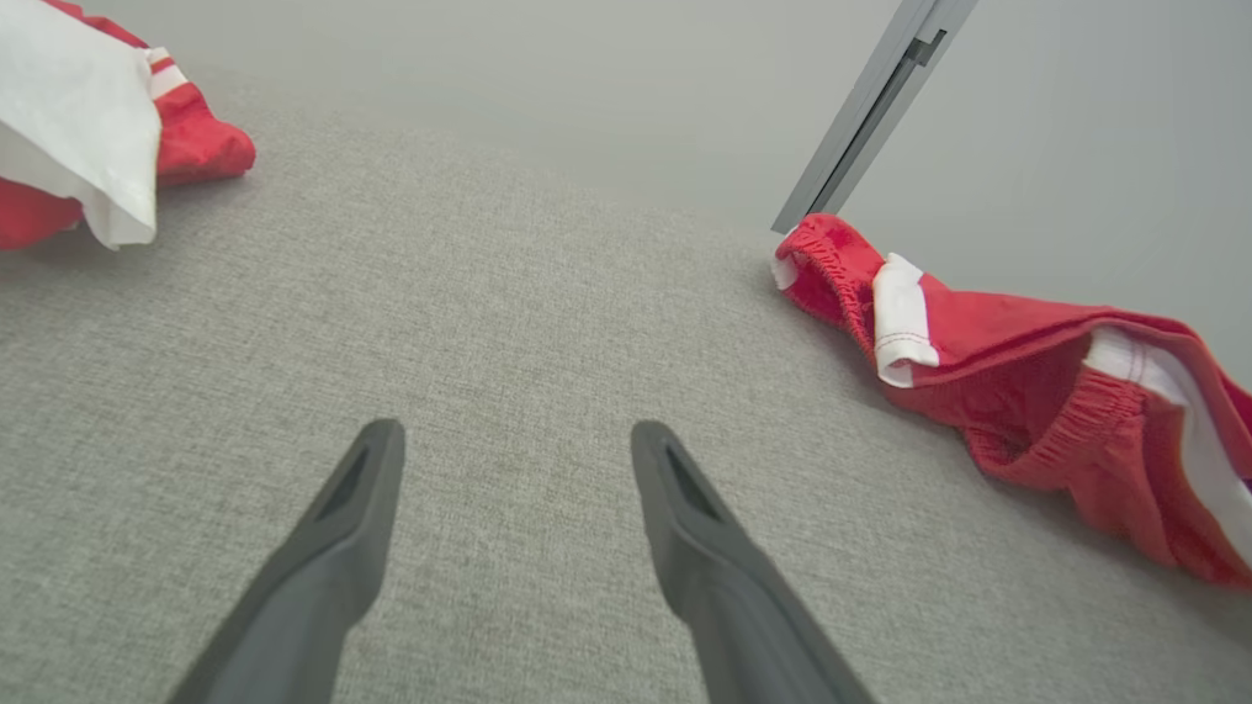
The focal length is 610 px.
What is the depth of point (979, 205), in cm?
68.2
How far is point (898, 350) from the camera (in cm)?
24.3
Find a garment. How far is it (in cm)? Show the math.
Location: (1032, 353)
Edge pixels: (1023, 485), (1115, 308)
Size in pixels = sqrt((1115 - 1023)^2 + (485 - 308)^2) = 199 px
Real size: about 7.3 cm
Distance from the camera = focal length * real size / size in pixels = 610 * 7.3 / 199 = 22.4 cm
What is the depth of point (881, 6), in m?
0.57
